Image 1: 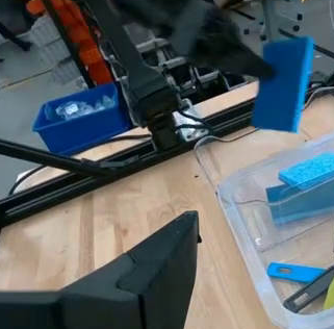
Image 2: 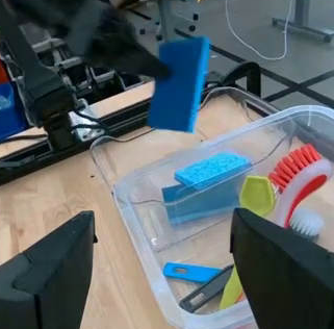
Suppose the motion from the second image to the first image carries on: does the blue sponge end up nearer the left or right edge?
right
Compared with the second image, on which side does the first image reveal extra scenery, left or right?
left
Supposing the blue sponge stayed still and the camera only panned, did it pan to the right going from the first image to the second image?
yes
